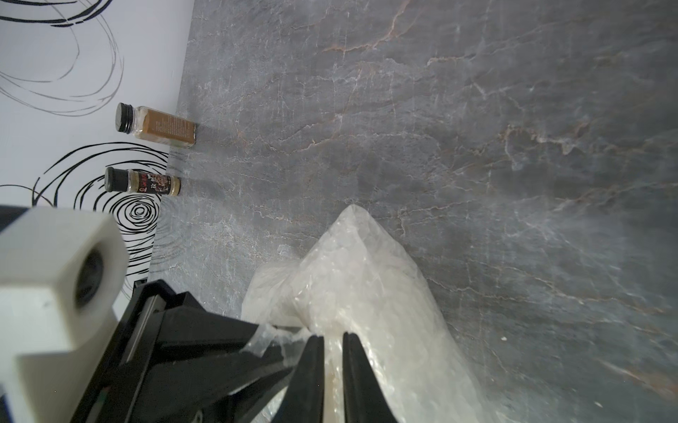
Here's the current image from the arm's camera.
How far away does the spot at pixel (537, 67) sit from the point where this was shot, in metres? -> ~0.150 metres.
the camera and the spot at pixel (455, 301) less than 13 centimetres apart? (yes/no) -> No.
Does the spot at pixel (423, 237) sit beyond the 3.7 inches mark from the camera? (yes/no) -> Yes.
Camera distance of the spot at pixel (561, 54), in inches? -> ~5.6 inches.
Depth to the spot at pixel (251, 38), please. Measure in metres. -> ~0.344 metres.
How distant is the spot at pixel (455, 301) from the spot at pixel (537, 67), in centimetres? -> ~15.3 centimetres.
